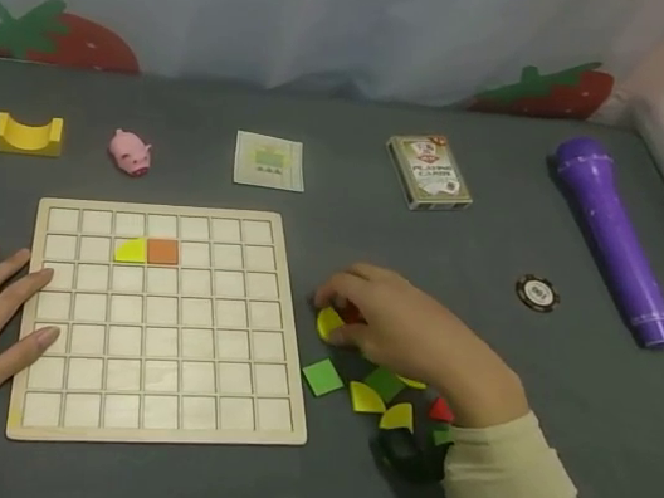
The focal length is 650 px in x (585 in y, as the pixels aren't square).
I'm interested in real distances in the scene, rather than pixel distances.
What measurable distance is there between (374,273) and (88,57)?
0.380 m

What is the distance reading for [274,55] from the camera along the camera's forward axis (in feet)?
2.245

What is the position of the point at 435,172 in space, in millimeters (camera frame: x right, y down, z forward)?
(101, -86, 685)

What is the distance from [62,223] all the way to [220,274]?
14.7cm

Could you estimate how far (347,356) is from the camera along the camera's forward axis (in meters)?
0.564

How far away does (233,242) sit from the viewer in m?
0.582

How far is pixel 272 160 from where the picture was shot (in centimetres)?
64.6

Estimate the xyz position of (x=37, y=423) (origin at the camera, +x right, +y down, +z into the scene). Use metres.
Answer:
(-0.212, 0.143, 0.455)

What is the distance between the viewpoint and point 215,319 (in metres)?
0.543

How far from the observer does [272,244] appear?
0.596 metres

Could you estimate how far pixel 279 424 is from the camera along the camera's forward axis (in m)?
0.520

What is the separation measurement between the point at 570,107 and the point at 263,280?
0.479 meters

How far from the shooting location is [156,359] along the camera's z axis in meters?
0.509

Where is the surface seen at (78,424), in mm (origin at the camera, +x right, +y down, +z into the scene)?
(-184, 144, 466)

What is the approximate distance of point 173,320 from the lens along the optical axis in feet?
1.741

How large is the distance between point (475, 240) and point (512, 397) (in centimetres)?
24.4

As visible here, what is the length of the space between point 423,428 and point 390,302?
0.396 feet
